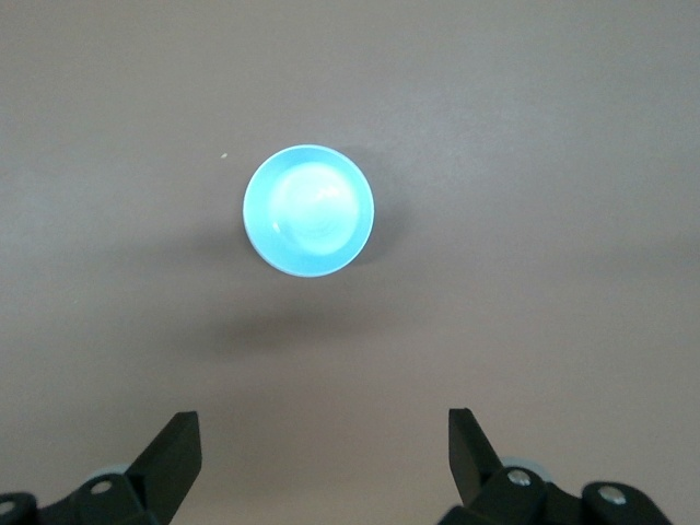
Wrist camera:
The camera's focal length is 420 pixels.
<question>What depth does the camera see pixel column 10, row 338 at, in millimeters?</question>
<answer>Looks like 459 millimeters.</answer>
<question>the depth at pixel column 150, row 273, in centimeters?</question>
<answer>Pixel column 150, row 273 sits about 44.4 centimeters away.</answer>
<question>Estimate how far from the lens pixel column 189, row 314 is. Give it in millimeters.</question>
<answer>Pixel column 189, row 314 sits about 452 millimeters away.</answer>
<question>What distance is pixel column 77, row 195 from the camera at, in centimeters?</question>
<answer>Maybe 43.0 centimeters.</answer>
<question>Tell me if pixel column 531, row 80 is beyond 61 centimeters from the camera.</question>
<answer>nope</answer>
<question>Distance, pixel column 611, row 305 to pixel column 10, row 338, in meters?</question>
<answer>It comes to 0.649 meters.</answer>
